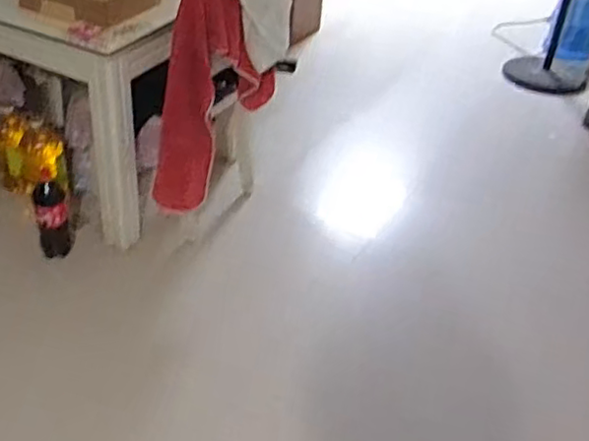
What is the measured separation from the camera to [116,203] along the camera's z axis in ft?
6.191

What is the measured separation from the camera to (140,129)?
72.11 inches

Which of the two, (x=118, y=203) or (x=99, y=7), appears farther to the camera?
(x=118, y=203)

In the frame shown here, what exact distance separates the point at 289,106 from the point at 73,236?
4.029 feet

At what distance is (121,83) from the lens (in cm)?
165.7

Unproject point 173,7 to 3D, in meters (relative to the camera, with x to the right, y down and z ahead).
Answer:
(-0.327, -0.584, 1.672)

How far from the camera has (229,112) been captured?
7.493 feet

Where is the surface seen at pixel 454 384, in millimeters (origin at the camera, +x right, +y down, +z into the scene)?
(454, 472, 2059)

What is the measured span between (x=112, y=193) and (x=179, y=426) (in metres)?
0.672

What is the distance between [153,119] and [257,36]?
397 millimetres

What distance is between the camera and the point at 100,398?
159.5 cm

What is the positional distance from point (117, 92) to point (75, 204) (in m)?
0.642

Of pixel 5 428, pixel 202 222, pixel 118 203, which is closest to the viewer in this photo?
pixel 5 428

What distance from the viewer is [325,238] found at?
7.303 ft

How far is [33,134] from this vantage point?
6.430 ft

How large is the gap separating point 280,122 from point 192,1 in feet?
4.032

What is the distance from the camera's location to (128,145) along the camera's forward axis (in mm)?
1776

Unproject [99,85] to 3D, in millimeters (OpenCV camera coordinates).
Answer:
(-528, -368, 1656)

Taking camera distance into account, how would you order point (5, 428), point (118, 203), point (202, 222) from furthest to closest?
point (202, 222) > point (118, 203) > point (5, 428)

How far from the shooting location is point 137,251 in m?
1.993

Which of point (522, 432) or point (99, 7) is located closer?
point (99, 7)

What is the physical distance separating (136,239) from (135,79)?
1.863 feet
